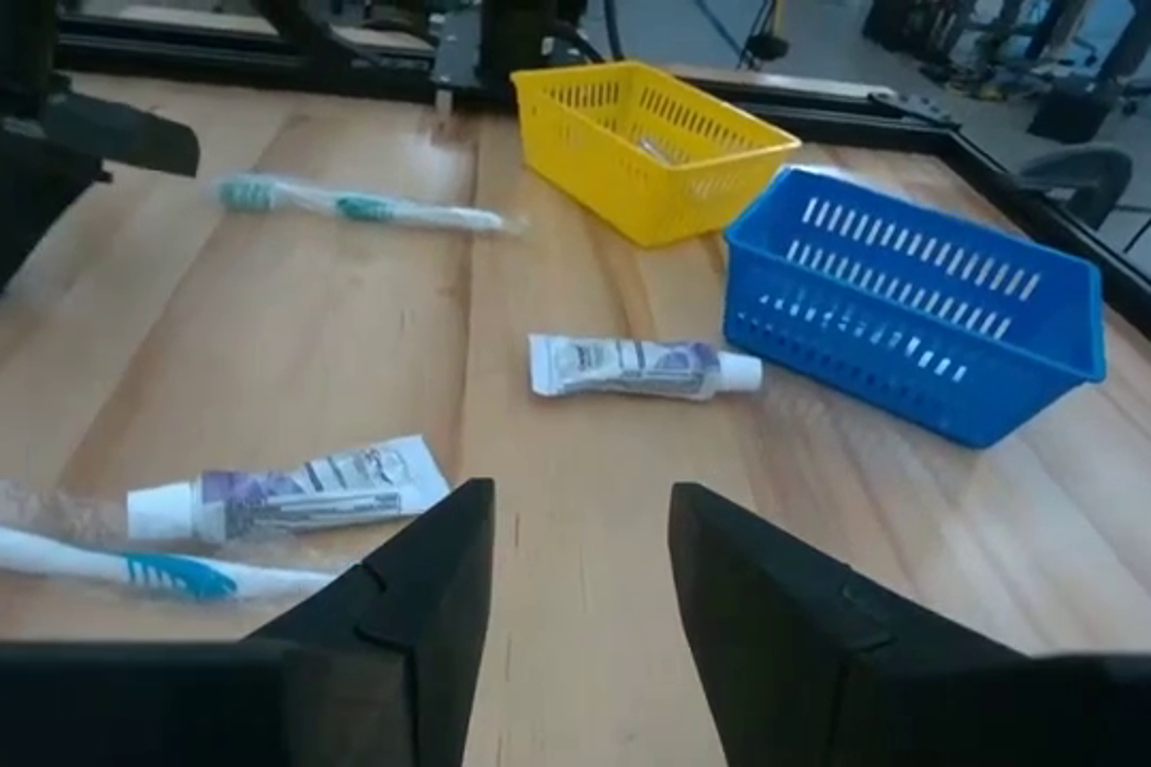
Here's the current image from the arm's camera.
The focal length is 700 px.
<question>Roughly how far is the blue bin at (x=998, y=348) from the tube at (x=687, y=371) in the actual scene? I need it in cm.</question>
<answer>11.7</answer>
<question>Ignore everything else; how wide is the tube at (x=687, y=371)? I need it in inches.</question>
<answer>0.9</answer>
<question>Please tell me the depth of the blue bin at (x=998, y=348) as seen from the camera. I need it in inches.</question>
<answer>10.4</answer>
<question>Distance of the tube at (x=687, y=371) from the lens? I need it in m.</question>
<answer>0.292</answer>
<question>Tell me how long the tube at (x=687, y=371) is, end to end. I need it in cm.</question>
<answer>9.9</answer>
